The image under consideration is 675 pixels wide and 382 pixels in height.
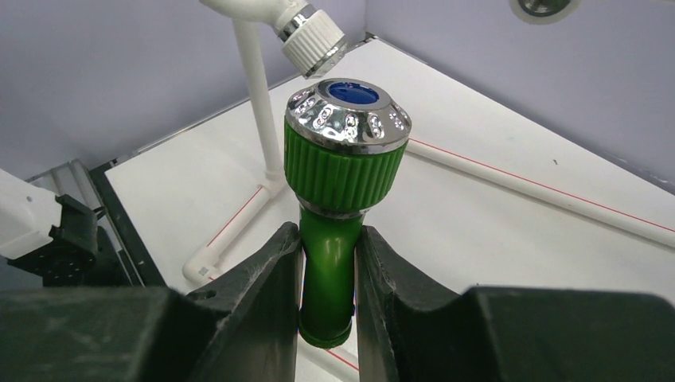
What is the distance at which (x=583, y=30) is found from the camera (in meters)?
0.546

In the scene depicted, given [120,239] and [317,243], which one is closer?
[317,243]

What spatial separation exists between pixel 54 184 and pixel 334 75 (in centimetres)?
59.1

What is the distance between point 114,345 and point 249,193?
567 millimetres

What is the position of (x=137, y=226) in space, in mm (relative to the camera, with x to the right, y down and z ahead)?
(-319, 60, 551)

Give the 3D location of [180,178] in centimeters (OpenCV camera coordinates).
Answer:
(-27.6, -1.9, 61.1)

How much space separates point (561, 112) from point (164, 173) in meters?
0.747

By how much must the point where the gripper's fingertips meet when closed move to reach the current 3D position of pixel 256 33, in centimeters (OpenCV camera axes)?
(-8.6, -19.4, 23.6)

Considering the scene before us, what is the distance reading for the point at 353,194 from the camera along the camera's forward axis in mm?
101

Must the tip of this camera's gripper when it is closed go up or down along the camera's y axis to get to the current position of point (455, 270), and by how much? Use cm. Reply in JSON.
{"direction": "down", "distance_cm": 9.6}

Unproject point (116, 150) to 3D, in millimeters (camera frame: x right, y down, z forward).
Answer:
(-431, -78, 673)

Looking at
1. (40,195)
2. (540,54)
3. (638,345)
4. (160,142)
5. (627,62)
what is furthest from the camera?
(160,142)

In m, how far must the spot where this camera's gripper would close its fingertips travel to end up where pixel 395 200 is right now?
0.427

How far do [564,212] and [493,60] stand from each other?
13.35 inches

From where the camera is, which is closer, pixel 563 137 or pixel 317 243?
pixel 317 243

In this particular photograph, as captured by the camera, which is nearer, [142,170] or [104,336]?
[104,336]

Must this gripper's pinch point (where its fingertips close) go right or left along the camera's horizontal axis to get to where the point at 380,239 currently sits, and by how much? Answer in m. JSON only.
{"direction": "right", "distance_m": 0.018}

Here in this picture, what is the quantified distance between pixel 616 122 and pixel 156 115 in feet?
2.775

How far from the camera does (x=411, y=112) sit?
0.700 m

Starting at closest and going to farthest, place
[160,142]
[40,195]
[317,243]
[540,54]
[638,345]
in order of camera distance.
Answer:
[638,345] → [317,243] → [40,195] → [540,54] → [160,142]

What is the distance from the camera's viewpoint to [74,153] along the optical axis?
0.627 meters

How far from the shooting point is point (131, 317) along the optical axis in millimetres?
32

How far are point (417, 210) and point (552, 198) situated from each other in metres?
0.214

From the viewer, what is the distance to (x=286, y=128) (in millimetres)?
100

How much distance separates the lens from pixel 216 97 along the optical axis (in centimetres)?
75.0

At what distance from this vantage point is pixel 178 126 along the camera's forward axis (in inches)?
28.88

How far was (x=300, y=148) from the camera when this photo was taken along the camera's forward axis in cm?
9.7
